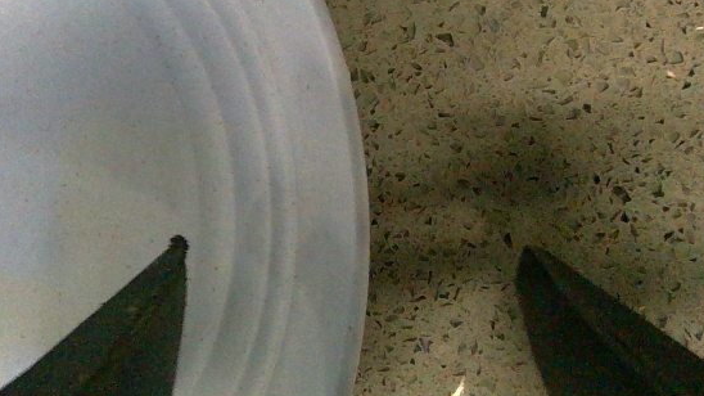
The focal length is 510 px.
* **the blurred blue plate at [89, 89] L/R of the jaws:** left
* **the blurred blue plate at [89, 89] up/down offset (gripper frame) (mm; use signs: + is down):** -22
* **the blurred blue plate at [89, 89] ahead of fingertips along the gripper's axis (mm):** 34
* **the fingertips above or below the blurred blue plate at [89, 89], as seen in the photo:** below
